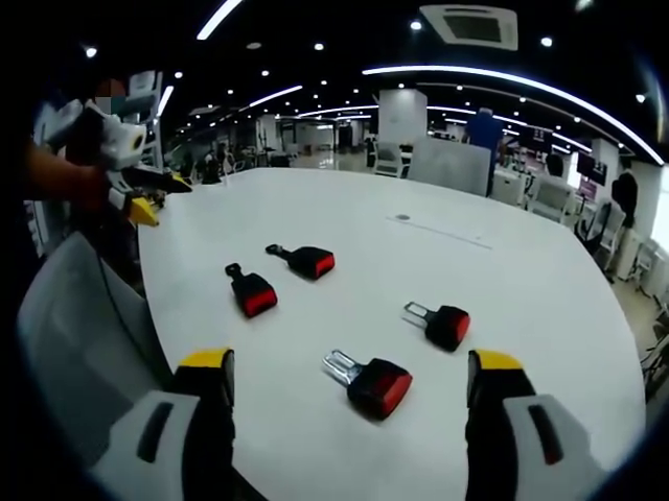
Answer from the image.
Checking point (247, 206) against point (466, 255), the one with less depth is point (466, 255).
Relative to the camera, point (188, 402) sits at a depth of 0.055 m.
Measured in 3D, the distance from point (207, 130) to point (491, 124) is 6.762 m.
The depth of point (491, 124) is 1.821 m.
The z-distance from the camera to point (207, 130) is 4.771 m.
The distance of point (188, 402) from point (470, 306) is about 0.337 m.
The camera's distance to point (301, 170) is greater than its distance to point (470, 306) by 1.158 m.
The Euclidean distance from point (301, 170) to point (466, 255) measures 1.308 m.
